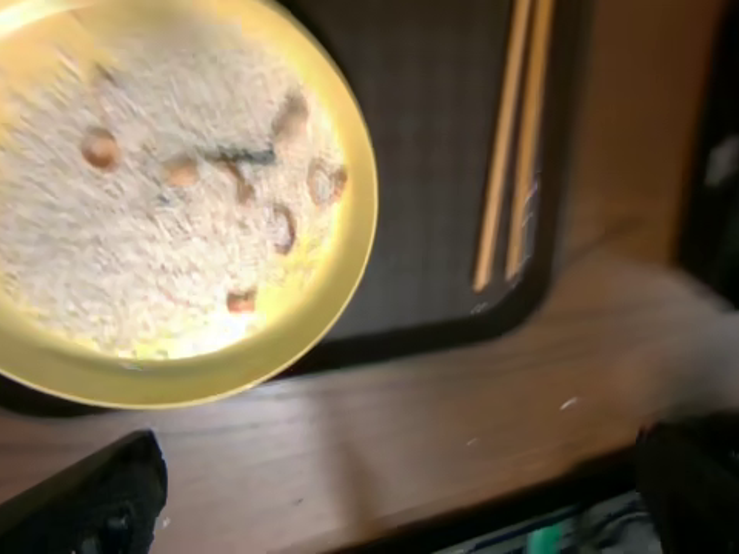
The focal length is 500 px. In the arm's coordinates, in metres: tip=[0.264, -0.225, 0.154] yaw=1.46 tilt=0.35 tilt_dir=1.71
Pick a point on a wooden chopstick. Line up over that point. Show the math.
Wooden chopstick: at (501, 123)
Going straight down, the gripper lands at: (279, 232)
Error right in the image: about 0.116 m
Error up in the image: about 0.047 m
Image right, in the arm's axes = (cos(yaw), sin(yaw)) = (cos(1.46), sin(1.46)) = (0.111, 0.994)
Image up, in the arm's axes = (-sin(yaw), cos(yaw)) = (-0.994, 0.111)
Move = error right * image right + error up * image up = 0.116 * (0.111, 0.994) + 0.047 * (-0.994, 0.111) = (-0.034, 0.121) m
New position = tip + move = (0.264, -0.225) + (-0.034, 0.121) = (0.230, -0.104) m
Length of the move = sqrt((-0.034)^2 + 0.121^2) = 0.126 m
Lined up already (within 0.02 m)? 0.126 >= 0.02, so no
